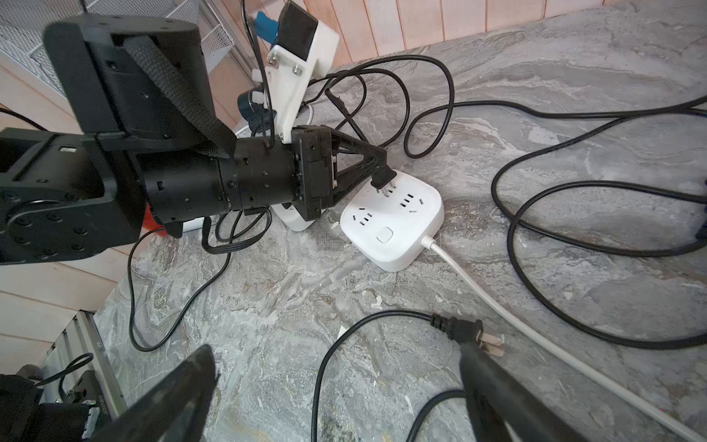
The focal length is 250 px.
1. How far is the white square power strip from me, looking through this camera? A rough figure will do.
Approx. 27 centimetres
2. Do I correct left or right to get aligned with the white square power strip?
Right
